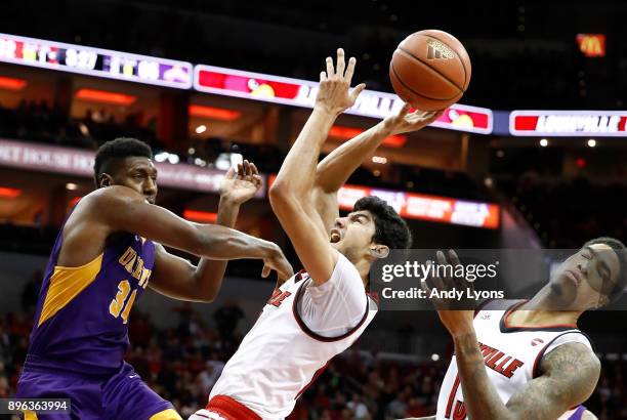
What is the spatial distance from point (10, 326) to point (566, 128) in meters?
15.2

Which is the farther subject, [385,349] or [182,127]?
[182,127]

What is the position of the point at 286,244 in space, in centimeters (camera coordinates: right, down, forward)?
(-68, 86, 2373)

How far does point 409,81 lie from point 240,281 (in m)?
16.8

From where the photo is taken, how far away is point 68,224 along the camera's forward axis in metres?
4.32

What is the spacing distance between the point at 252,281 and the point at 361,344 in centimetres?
399

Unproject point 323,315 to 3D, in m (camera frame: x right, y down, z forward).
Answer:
(0.04, 0.46, 4.12)

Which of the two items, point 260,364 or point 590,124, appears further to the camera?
point 590,124

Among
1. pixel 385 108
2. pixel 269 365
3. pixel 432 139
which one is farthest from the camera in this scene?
pixel 432 139

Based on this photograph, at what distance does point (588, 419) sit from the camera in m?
4.55

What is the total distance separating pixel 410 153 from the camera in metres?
29.8

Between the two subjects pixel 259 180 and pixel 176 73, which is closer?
pixel 259 180

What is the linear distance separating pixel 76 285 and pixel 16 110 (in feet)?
57.8

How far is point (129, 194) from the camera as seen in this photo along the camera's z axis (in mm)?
4336

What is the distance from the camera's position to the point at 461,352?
3693mm

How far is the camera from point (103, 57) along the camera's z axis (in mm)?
20781

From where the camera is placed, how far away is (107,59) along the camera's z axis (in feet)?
68.2

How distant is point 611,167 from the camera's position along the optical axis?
96.8 feet

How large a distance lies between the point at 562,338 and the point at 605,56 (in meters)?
29.0

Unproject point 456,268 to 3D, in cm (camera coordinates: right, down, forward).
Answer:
(49, 20, 326)

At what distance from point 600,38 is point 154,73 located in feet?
55.1

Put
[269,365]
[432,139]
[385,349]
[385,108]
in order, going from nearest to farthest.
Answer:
[269,365] → [385,349] → [385,108] → [432,139]

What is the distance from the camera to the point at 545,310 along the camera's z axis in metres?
4.50
